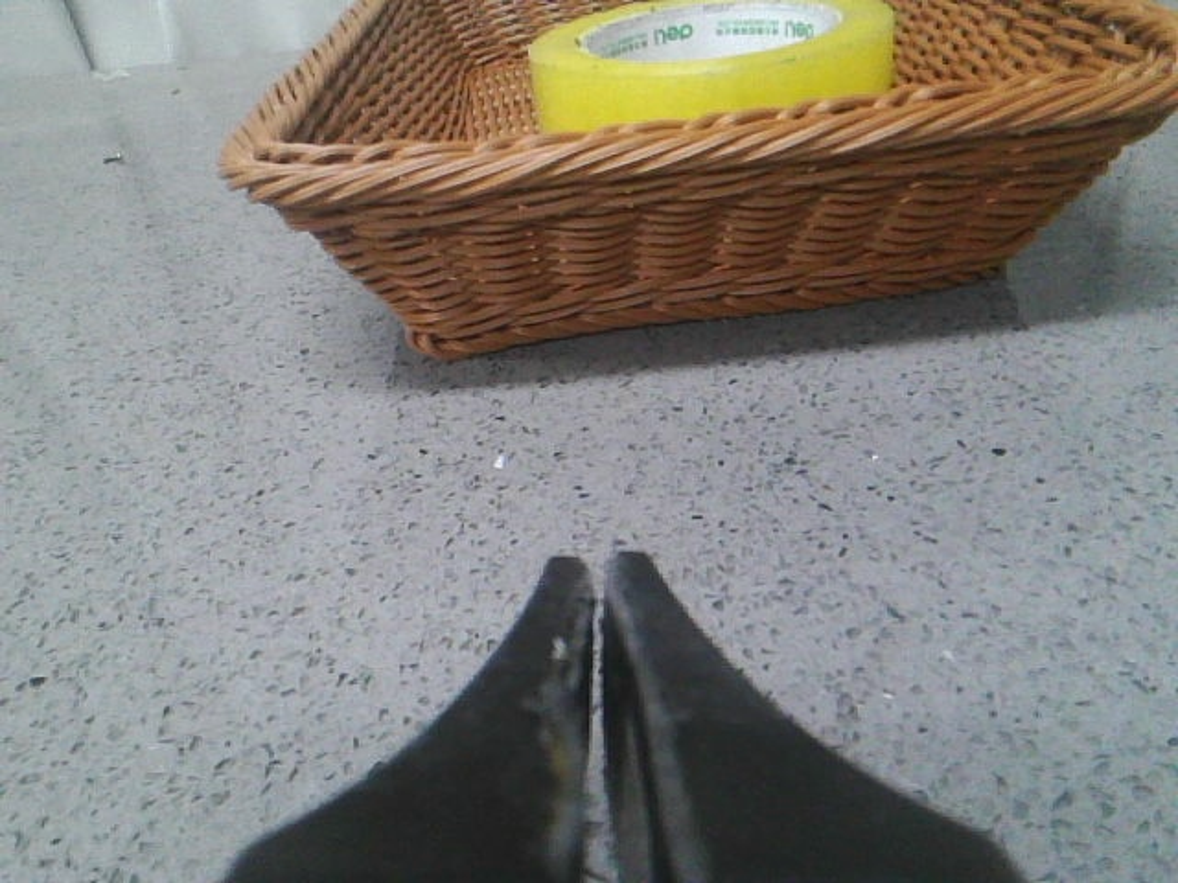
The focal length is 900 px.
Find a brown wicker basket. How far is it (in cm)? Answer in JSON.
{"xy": [700, 194], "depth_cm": 20.9}
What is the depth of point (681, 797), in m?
0.060
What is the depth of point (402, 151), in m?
0.202
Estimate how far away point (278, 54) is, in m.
0.610
